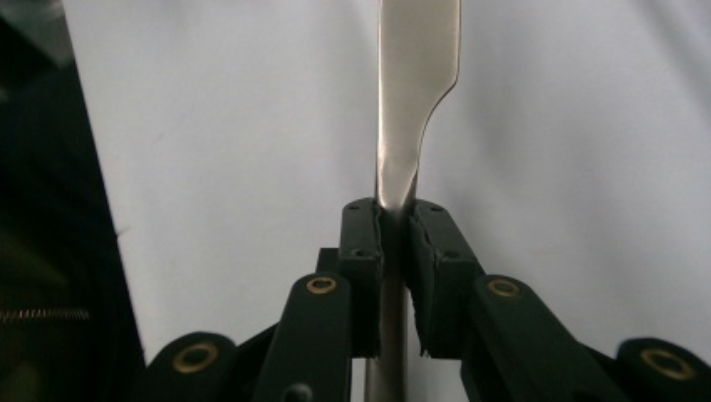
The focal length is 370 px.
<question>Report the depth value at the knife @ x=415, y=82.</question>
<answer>~0.091 m</answer>
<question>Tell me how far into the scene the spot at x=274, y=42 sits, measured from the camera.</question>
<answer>~0.162 m</answer>
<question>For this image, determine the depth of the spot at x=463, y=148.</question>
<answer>~0.141 m</answer>
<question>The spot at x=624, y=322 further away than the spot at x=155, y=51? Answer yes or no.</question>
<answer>No</answer>
